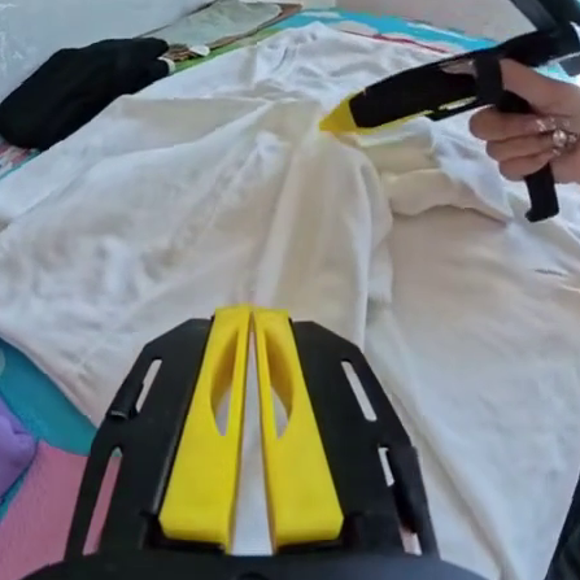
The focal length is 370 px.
The camera is separated from the point at (321, 47) by 0.568 metres.
The camera is separated from the point at (427, 51) by 0.530 metres.
The camera is separated from the point at (430, 210) by 0.289 metres.
The camera is separated from the point at (331, 249) by 0.243 metres.
The camera is separated from the point at (450, 532) by 0.169 metres.
The camera is separated from the point at (66, 260) by 0.250 metres.
The z-distance from the camera to the point at (130, 30) is 0.772 metres.
The vector from the point at (331, 249) to the point at (427, 51) has a length of 0.522 metres.
